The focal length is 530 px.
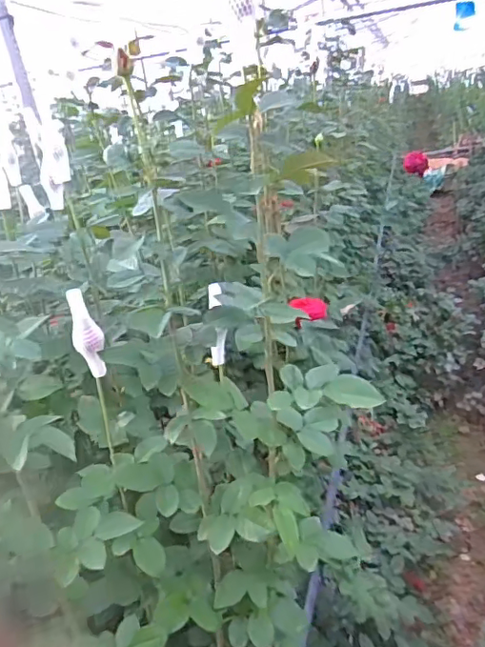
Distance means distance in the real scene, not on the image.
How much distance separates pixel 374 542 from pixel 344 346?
53.1 centimetres

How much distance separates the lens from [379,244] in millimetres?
2711

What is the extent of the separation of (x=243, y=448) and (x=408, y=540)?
995 millimetres

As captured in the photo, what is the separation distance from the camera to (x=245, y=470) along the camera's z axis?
0.701 metres

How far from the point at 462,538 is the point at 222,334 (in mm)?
1634

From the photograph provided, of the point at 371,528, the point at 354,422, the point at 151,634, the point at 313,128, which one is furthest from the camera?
the point at 354,422

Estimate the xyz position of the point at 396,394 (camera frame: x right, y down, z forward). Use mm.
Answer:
(646, 298, 2268)

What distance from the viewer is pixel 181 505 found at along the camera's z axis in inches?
24.26

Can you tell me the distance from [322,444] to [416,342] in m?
2.012

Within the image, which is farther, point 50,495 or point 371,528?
point 371,528

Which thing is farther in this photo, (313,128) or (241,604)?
(313,128)

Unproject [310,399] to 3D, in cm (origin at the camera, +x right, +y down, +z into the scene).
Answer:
(6.8, 7.6, 54.2)

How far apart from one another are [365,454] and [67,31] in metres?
1.873

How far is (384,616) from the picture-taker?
1196mm

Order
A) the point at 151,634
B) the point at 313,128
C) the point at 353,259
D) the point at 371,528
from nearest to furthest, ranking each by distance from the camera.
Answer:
the point at 151,634 < the point at 313,128 < the point at 371,528 < the point at 353,259

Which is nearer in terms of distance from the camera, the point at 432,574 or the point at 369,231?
the point at 432,574

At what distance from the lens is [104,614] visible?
74.5cm

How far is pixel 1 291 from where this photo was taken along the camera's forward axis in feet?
2.213

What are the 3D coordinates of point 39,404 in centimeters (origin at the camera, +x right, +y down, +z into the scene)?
(-27.5, 11.0, 72.2)

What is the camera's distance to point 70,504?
2.119 ft

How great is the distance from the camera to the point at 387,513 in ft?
5.254

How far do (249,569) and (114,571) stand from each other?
170 mm

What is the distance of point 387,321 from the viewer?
8.574ft
